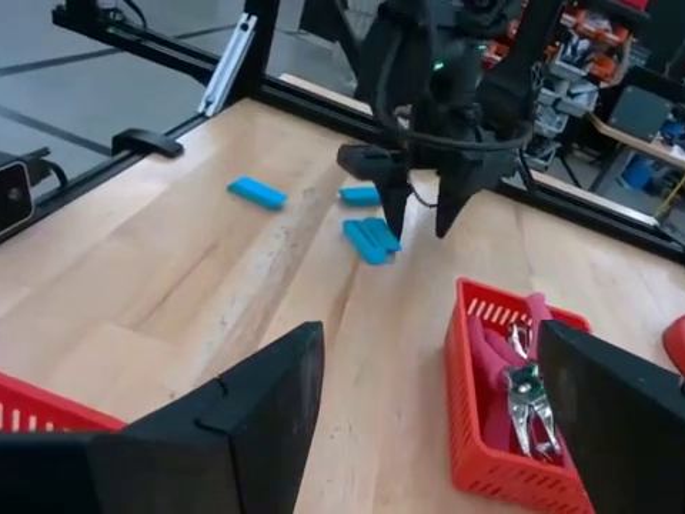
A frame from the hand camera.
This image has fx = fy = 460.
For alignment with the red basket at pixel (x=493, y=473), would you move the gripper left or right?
right
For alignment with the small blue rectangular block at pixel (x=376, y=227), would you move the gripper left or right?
left
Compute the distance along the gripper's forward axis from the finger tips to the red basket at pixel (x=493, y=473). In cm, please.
9 cm
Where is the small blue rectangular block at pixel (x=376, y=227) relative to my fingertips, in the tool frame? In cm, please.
2 cm to the left, 8 cm down, 35 cm forward
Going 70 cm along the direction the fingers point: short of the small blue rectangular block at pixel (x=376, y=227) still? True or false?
false
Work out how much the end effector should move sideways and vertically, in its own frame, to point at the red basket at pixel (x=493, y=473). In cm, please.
5 cm to the right, 14 cm down
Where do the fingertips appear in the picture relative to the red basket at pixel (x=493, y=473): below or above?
above
